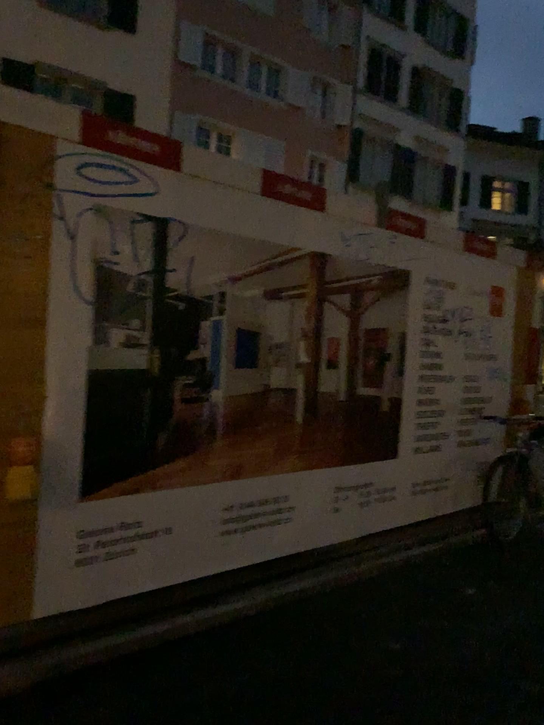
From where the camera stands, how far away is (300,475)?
3.50m

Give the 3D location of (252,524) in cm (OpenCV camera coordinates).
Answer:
(-10, 93, 329)

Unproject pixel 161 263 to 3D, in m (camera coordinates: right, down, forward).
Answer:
(-0.52, -0.43, 2.84)

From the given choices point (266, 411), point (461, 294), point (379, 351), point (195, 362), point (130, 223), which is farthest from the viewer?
point (461, 294)

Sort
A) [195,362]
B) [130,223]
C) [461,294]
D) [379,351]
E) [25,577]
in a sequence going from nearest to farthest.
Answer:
[25,577] < [130,223] < [195,362] < [379,351] < [461,294]

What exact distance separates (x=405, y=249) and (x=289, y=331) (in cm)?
112

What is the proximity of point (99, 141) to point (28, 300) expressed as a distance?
75 centimetres

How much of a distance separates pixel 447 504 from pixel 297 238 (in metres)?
2.56

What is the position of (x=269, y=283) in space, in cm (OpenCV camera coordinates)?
(-1, -39, 333)

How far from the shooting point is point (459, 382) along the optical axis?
15.1 ft

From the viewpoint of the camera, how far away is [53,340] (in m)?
2.49

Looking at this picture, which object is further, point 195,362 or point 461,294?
point 461,294

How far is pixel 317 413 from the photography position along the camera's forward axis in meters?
3.60

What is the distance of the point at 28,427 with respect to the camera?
8.12 feet

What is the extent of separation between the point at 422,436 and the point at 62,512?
2.66 m

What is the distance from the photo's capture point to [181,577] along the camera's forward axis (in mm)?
2951

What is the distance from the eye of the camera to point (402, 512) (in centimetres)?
424

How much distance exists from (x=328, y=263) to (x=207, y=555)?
178 centimetres

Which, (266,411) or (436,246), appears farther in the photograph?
(436,246)

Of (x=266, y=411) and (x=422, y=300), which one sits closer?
(x=266, y=411)

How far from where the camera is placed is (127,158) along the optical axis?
106 inches

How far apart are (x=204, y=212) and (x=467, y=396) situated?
273cm

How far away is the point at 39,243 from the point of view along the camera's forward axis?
2459 millimetres
